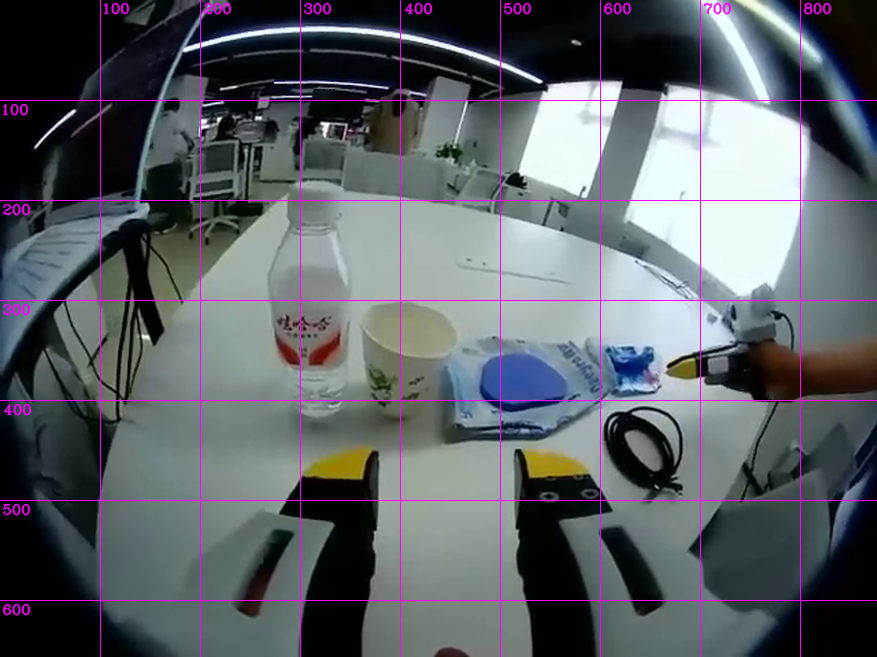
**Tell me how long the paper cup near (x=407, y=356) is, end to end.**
close to 9.7 centimetres

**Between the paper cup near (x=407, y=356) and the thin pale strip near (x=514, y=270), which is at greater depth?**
The thin pale strip lies farther out.

